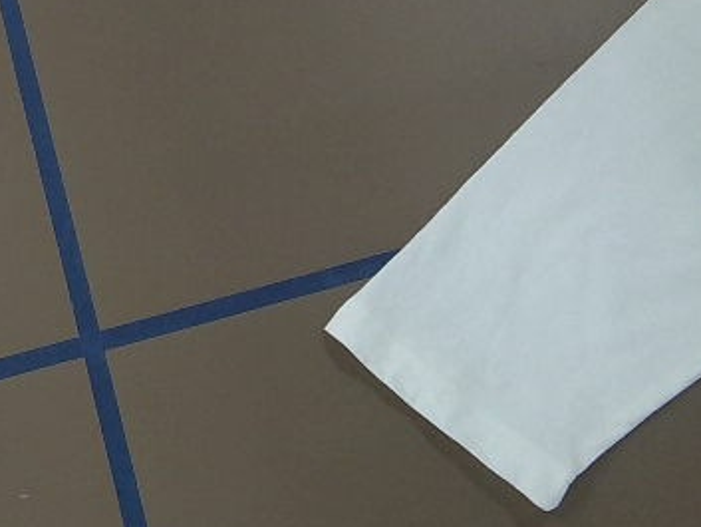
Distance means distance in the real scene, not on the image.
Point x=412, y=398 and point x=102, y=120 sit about 20.6 centimeters from each other.
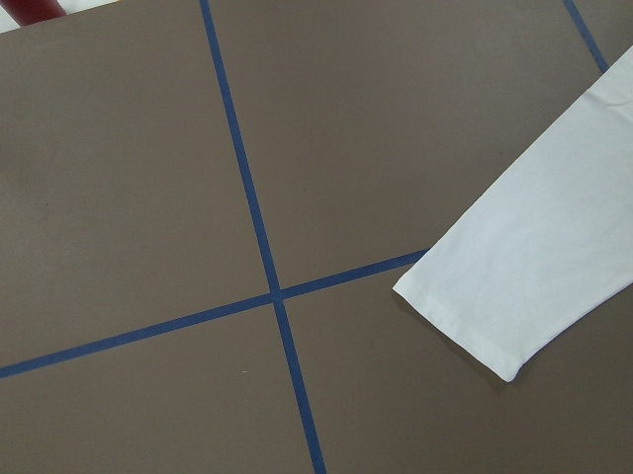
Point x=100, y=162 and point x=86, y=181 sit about 2.5 centimeters from each other.
